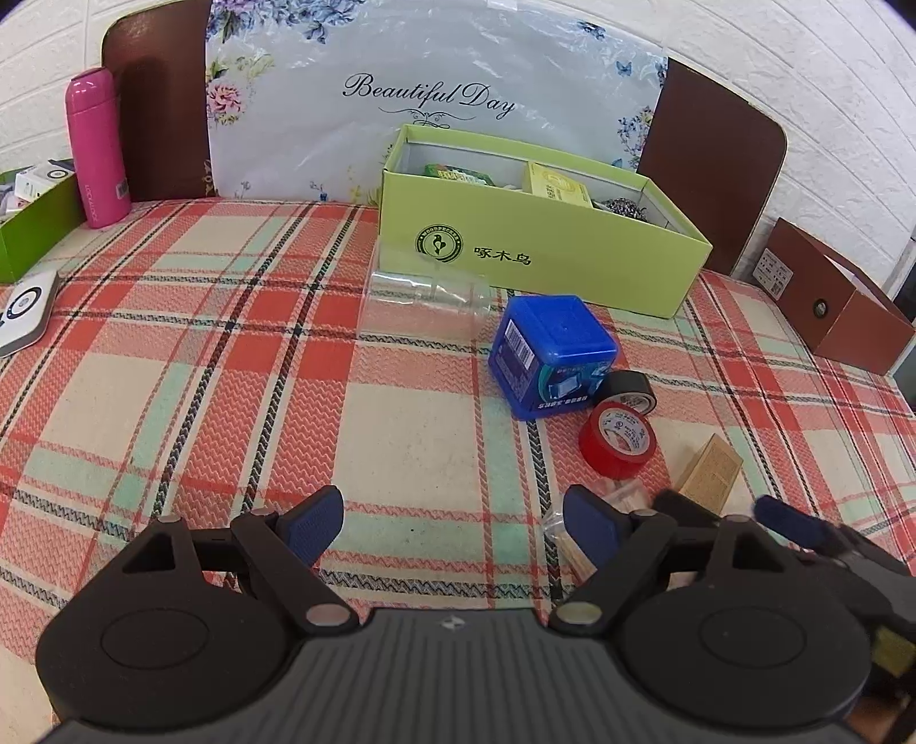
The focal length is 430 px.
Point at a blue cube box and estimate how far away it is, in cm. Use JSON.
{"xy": [553, 355], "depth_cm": 21.7}
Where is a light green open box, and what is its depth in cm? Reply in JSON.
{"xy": [539, 252], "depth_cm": 31.7}
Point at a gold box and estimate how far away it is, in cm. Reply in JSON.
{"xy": [710, 473], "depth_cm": 22.1}
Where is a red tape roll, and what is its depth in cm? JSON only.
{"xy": [619, 438], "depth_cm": 23.6}
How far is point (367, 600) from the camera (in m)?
0.169
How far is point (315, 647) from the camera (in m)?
0.050
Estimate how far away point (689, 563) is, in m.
0.081
